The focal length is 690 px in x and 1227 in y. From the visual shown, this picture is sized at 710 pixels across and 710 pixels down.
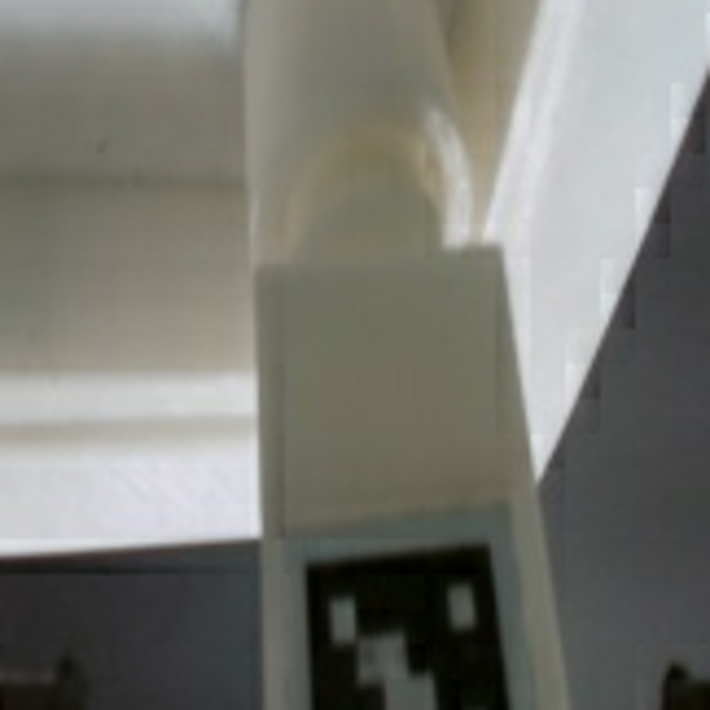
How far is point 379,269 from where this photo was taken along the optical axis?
8.5cm

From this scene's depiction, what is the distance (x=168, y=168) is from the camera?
125mm

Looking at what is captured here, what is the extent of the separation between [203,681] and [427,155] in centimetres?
16.7

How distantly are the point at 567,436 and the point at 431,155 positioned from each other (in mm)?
112

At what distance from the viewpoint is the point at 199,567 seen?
19.6cm

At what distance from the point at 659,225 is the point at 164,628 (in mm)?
150

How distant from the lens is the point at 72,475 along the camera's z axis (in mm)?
120

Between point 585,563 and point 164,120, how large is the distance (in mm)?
165

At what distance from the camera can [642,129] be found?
0.103 m

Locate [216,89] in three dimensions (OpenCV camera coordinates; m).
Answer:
(-0.024, -0.026, 0.119)

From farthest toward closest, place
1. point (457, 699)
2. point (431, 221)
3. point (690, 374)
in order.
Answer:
1. point (690, 374)
2. point (431, 221)
3. point (457, 699)

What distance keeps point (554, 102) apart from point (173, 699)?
0.183 m

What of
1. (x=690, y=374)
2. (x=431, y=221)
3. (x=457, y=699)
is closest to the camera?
(x=457, y=699)

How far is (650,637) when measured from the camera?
0.871ft

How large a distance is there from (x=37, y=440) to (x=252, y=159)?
47 millimetres

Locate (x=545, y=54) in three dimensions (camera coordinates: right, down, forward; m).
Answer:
(0.025, -0.022, 0.093)

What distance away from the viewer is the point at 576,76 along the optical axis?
0.315ft

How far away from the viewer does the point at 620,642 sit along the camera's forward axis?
263 mm

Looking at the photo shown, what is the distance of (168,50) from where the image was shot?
114 mm

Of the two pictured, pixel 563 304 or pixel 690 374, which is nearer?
pixel 563 304

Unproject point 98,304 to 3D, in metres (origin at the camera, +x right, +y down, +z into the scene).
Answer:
(-0.043, -0.005, 0.115)

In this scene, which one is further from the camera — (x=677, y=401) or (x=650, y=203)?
(x=677, y=401)

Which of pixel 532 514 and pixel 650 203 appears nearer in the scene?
pixel 532 514
